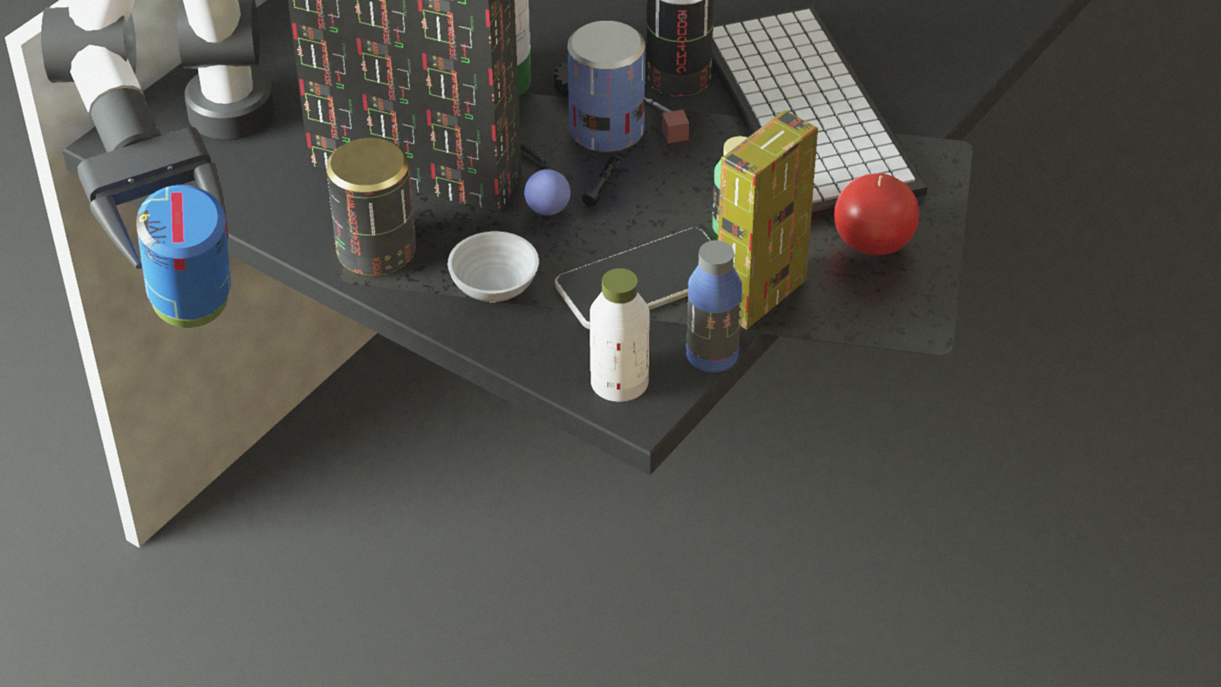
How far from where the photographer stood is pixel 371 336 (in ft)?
9.434

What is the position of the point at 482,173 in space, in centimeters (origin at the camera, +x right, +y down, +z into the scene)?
(-12.0, -16.0, 210.4)

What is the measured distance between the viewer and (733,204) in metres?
1.933

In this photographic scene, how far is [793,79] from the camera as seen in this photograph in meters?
2.247

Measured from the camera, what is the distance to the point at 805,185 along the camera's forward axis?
1970mm

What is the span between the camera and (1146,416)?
2.775 meters

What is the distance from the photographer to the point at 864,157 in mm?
2162

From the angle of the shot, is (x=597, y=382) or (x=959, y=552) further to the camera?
(x=959, y=552)

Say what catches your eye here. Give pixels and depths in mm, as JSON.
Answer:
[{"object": "ball", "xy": [547, 192], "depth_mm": 2099}, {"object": "keyboard", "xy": [814, 91], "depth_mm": 2233}]

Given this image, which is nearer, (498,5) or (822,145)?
(498,5)

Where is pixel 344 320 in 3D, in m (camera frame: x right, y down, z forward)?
(-0.331, -0.029, 2.804)

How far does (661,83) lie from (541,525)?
640mm

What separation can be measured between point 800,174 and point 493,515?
0.850 m

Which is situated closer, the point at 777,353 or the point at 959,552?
the point at 959,552

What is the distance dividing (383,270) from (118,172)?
28.6cm

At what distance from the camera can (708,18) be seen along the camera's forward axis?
86.60 inches

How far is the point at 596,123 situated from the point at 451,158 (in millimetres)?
153

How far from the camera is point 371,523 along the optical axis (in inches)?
104.58
